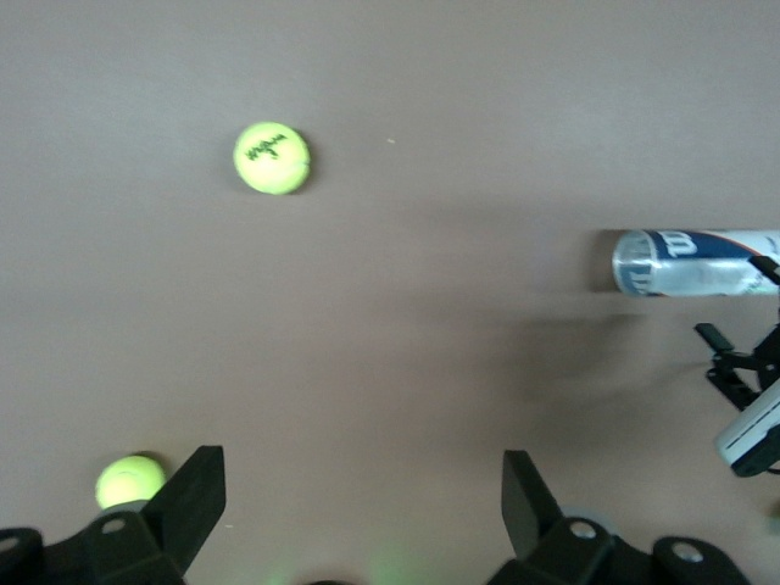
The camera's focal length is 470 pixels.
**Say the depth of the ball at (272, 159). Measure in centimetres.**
It's roughly 44.1 cm from the lens.

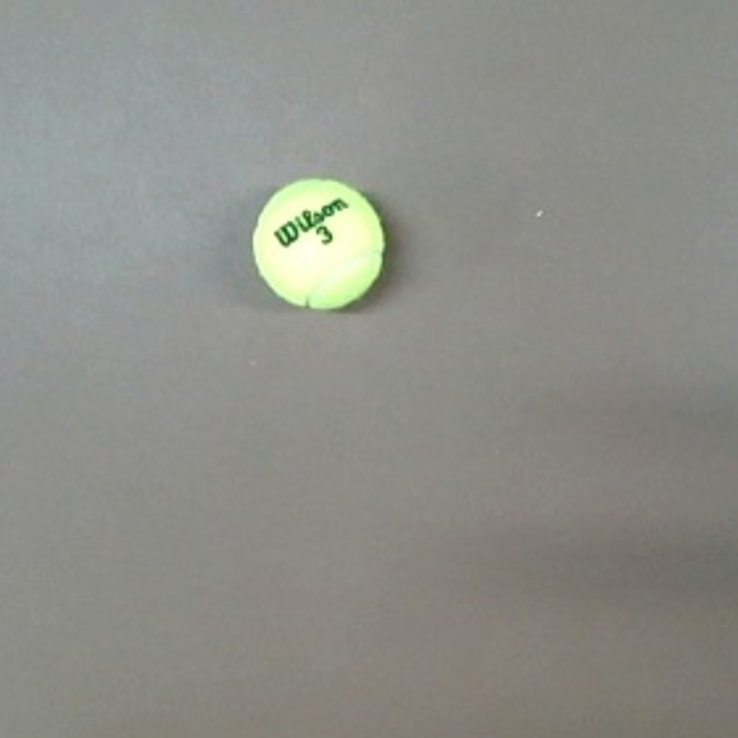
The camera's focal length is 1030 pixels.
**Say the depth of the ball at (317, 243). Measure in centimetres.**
It's roughly 52.0 cm from the lens.

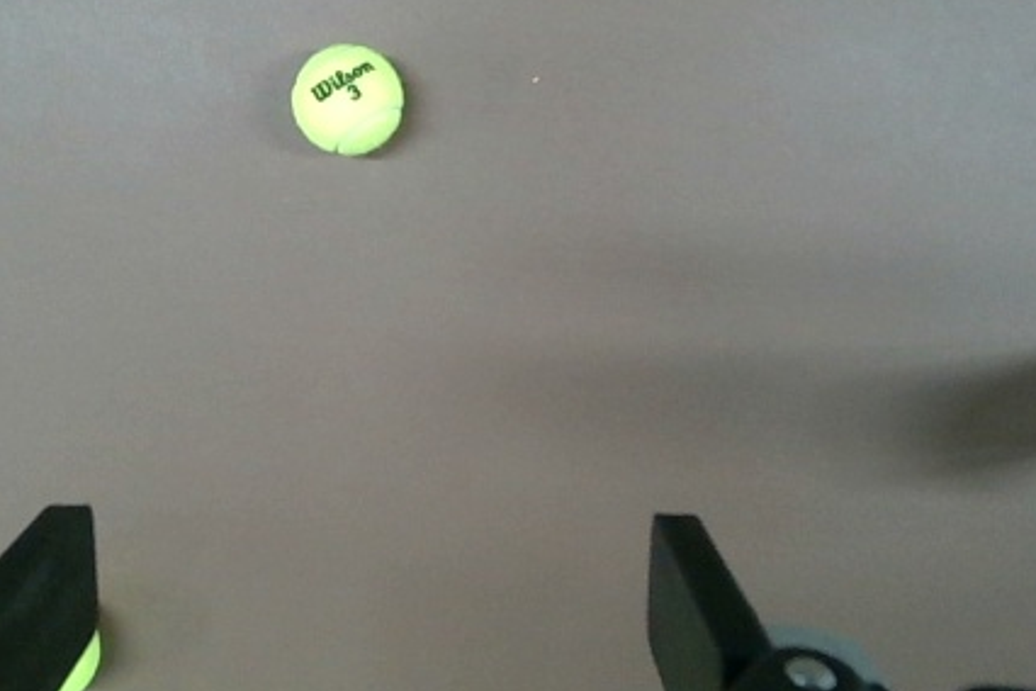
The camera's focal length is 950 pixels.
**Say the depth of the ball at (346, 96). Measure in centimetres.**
It's roughly 56.5 cm from the lens.

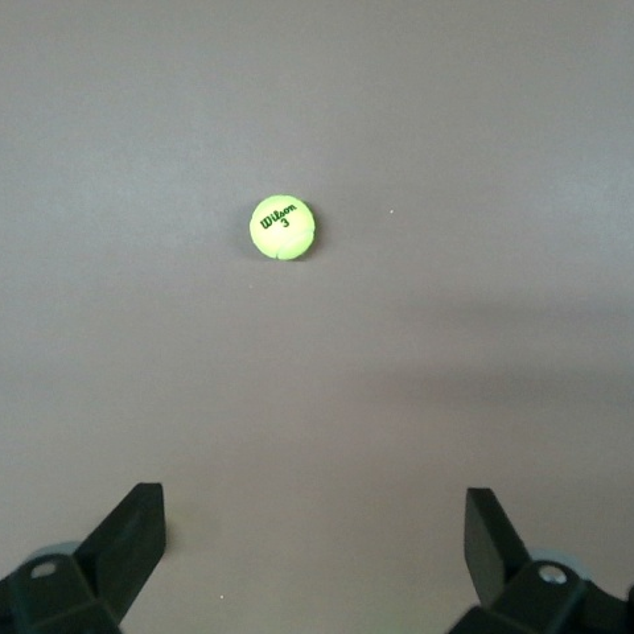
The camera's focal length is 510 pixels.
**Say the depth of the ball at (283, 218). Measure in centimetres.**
It's roughly 52.6 cm from the lens.

